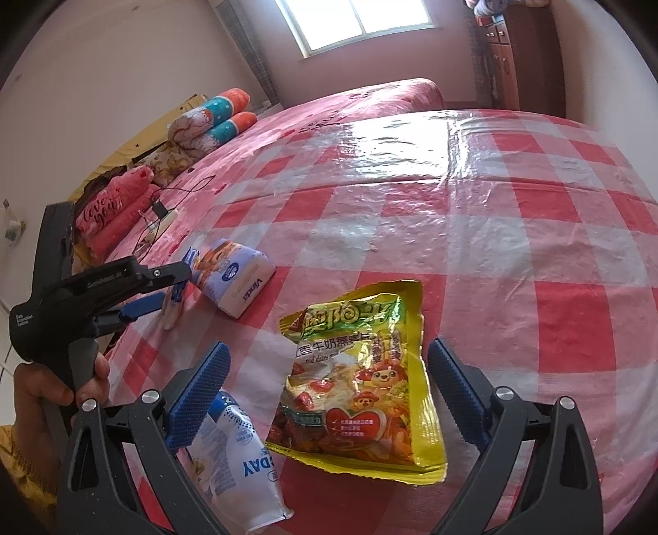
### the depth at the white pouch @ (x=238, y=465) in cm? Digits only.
8.2

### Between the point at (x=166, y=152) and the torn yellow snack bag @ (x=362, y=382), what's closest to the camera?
torn yellow snack bag @ (x=362, y=382)

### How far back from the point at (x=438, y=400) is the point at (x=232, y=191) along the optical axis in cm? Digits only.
26.1

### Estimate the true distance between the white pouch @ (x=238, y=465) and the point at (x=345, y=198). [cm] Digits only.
21.7

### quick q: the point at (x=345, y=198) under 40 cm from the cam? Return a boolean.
true

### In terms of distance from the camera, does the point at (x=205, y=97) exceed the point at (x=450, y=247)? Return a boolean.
true

